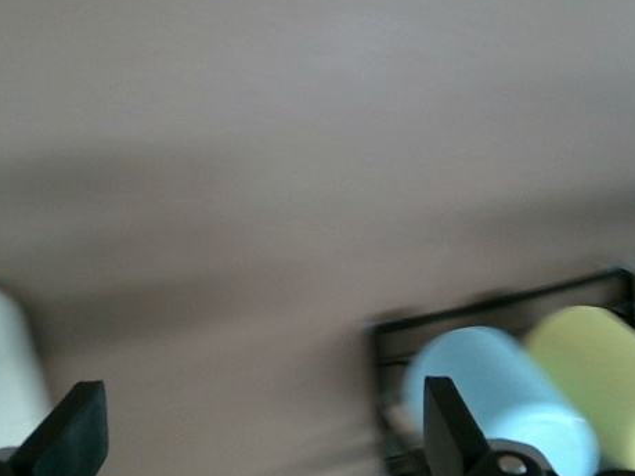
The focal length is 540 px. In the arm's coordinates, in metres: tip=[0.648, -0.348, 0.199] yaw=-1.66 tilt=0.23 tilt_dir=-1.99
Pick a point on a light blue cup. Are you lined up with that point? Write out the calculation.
Light blue cup: pixel (511, 397)
Going straight down, the gripper lands at: (220, 231)
Error right in the image ≈ 0.129 m
Error up in the image ≈ -0.059 m
Image right, in the arm's axes = (cos(yaw), sin(yaw)) = (cos(-1.66), sin(-1.66)) = (-0.089, -0.996)
Image up, in the arm's axes = (-sin(yaw), cos(yaw)) = (0.996, -0.089)
Move = error right × image right + error up × image up = 0.129 × (-0.089, -0.996) + (-0.059) × (0.996, -0.089) = (-0.070, -0.123) m
Target = tip + move = (0.648, -0.348) + (-0.070, -0.123) = (0.578, -0.471) m
Length of the move = √((-0.070)² + (-0.123)²) = 0.142 m
Lined up (within 0.02 m)? 0.142 ≥ 0.02, so no
